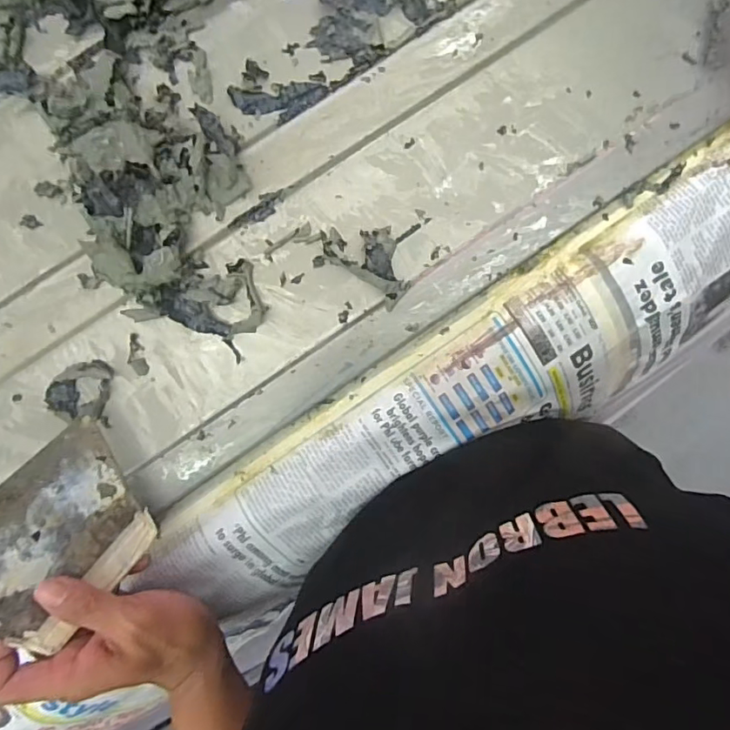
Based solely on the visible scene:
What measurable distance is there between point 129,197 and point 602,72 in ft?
1.180

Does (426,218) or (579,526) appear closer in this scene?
(579,526)

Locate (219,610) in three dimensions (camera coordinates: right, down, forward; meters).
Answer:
(-0.115, 0.198, 0.455)

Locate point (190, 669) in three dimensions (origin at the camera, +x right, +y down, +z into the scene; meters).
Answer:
(-0.118, 0.209, 0.391)

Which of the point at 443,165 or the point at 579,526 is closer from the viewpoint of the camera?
the point at 579,526

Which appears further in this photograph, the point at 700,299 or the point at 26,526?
the point at 700,299

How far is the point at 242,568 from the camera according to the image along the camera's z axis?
436 mm

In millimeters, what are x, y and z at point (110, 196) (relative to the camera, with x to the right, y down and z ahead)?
(-165, -112, 356)

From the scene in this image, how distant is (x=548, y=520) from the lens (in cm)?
27.1

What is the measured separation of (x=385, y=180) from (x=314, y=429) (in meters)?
0.201

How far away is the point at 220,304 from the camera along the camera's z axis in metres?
0.399

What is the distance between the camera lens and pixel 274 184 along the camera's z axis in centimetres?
38.6

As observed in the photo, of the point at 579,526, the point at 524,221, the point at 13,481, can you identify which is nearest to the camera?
the point at 579,526

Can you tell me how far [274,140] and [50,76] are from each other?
15.9 centimetres

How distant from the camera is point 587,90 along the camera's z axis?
1.251ft

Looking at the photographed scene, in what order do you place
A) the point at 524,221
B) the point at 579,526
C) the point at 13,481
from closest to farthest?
the point at 579,526 → the point at 13,481 → the point at 524,221

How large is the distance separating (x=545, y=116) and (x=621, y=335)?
18.7cm

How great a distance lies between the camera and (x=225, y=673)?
40.7cm

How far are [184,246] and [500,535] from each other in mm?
290

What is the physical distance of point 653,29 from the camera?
375 millimetres

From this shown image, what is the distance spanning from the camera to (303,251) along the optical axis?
39.8 cm

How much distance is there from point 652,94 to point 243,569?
493 mm

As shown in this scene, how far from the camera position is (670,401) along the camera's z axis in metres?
1.818
